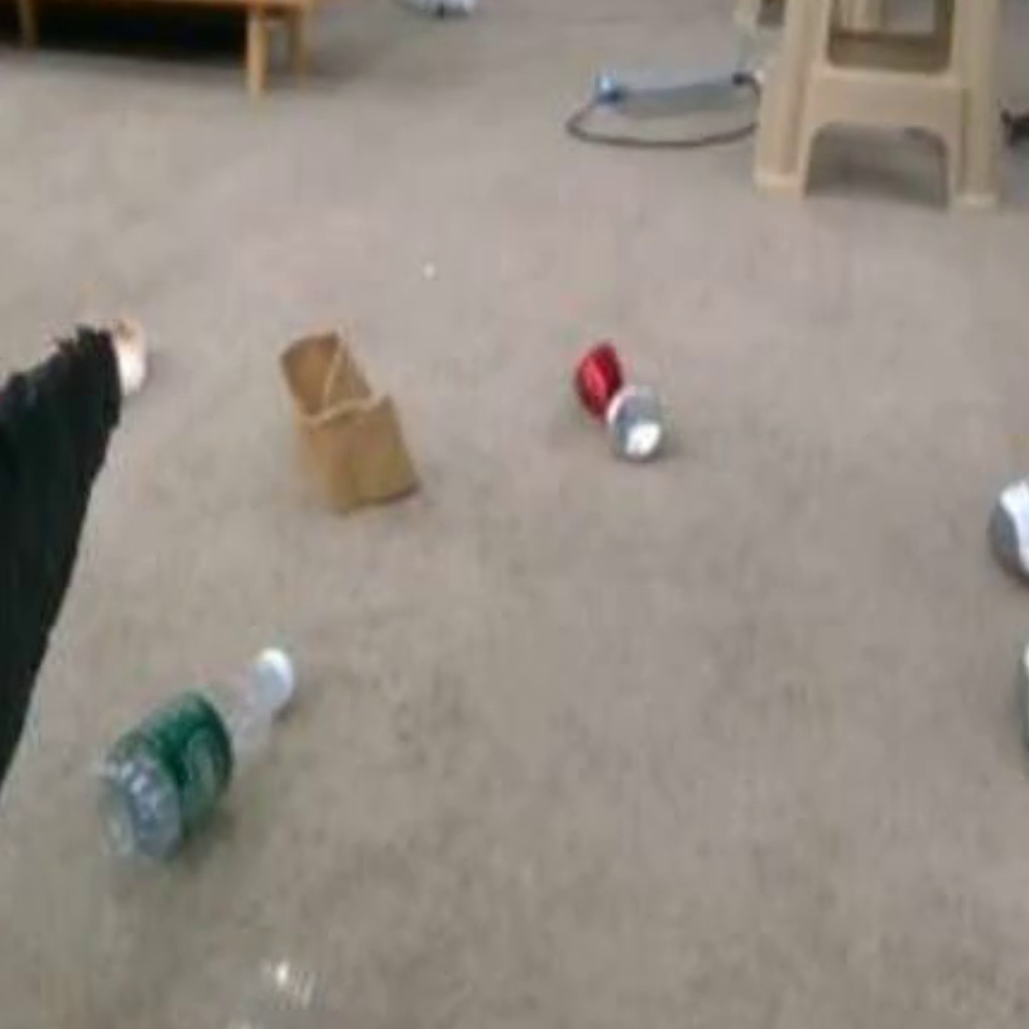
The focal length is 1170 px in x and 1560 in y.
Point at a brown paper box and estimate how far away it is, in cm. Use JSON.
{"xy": [353, 440], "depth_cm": 105.4}
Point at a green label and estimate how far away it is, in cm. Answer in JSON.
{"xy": [185, 732], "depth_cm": 73.0}
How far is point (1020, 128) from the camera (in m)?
2.203
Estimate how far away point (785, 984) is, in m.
0.665
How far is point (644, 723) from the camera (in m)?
0.844
